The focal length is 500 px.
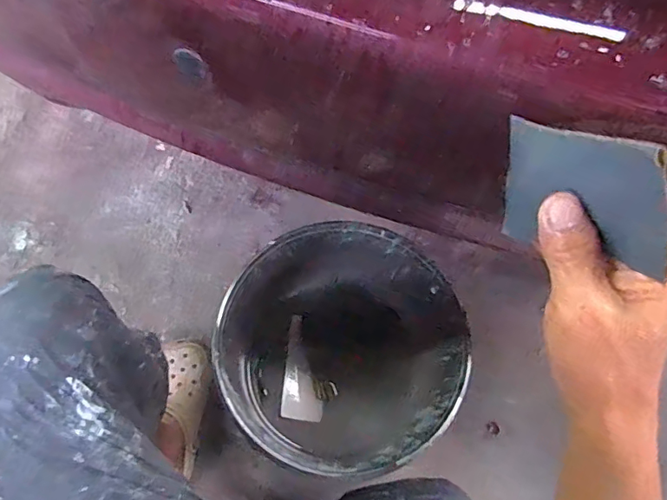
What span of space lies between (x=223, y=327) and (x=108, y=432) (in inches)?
6.89

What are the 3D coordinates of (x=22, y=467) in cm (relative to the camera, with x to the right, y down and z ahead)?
(-27.3, 19.1, 39.7)

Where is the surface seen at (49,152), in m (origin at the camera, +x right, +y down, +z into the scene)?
(-0.574, -0.195, 0.972)

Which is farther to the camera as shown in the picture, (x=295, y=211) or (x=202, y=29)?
(x=295, y=211)

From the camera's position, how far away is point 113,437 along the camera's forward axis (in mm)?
444

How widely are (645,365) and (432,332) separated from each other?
0.487 metres

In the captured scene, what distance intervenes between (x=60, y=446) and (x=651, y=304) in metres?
0.452

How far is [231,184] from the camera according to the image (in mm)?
979

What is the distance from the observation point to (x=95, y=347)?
43.7 centimetres

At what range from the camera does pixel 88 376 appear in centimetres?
42.8

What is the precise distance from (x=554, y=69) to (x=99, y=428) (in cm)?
45.3

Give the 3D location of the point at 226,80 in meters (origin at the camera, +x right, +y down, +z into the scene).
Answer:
(-0.080, -0.123, 0.369)

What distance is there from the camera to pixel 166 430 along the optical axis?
71.5 cm

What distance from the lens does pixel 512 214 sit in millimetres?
327

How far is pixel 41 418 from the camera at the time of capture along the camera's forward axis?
1.311ft

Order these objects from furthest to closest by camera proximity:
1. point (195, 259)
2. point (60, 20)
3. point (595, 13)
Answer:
point (195, 259), point (60, 20), point (595, 13)

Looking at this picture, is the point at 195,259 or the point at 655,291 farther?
the point at 195,259

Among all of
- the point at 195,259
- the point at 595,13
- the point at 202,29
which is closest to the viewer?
the point at 595,13

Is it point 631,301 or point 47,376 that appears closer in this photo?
point 631,301

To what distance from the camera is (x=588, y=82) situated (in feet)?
0.976

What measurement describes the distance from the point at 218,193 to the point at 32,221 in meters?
0.362

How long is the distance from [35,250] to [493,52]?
0.891m

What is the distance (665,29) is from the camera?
0.291 metres
